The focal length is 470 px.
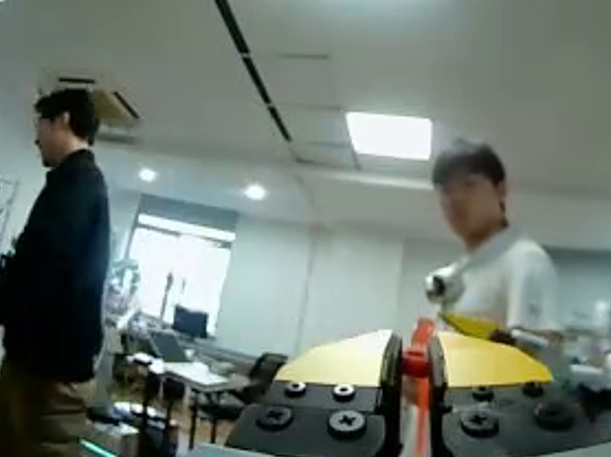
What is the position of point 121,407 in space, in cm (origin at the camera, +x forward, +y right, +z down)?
(263.4, -119.5, 115.0)

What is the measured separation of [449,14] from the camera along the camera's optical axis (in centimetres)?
201.8

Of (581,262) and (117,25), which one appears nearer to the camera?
(117,25)

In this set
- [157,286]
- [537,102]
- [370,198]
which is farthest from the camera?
[157,286]

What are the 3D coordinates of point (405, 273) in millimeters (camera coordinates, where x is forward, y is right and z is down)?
(5064, 1081, 510)

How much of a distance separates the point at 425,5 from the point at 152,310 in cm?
506.9

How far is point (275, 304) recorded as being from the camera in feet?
17.584

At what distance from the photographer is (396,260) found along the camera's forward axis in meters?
5.147

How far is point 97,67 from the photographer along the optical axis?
3251mm

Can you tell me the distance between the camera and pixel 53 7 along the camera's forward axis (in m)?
2.592

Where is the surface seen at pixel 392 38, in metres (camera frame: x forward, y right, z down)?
(2.301, 0.442, -1.009)

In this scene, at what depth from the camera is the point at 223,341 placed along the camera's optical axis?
17.768 ft

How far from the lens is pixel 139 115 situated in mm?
3921

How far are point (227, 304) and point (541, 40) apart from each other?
4.492 metres

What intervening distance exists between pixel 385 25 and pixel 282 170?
84.69 inches

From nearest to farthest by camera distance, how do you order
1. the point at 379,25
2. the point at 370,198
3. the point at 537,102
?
the point at 379,25 < the point at 537,102 < the point at 370,198

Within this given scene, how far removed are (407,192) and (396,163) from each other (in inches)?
14.39

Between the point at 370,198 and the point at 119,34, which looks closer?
the point at 119,34

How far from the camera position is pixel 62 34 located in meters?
2.884

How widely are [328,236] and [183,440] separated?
9.810ft

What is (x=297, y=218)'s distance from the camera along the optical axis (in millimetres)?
5497

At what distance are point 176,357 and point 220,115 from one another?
1.923 meters

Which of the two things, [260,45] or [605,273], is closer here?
[260,45]
